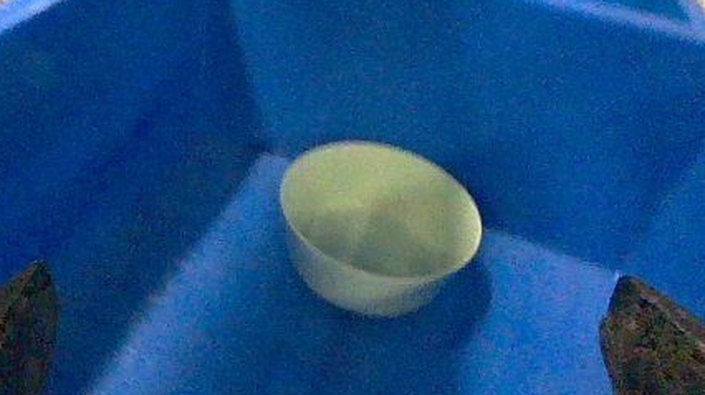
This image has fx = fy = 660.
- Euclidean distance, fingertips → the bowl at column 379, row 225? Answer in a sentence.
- Measured at the fingertips, my distance to the bowl at column 379, row 225 is 0.352 m.
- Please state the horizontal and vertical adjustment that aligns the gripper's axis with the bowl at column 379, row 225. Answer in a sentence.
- It's 0.062 m to the right and 0.202 m down in the gripper's frame.
